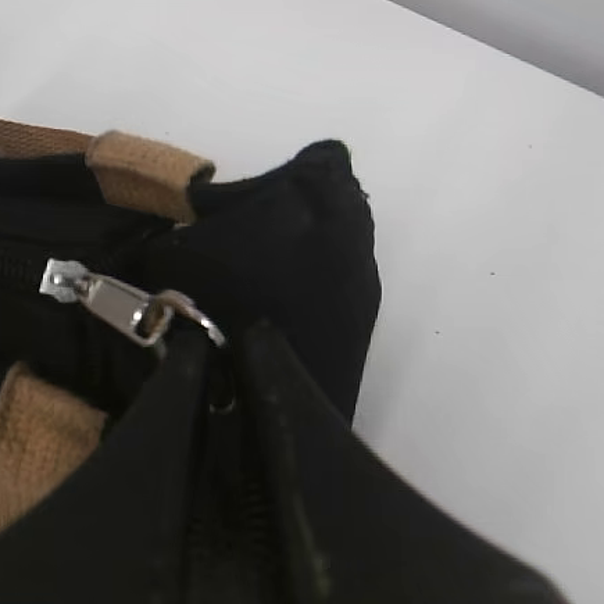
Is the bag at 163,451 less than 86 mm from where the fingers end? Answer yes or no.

yes

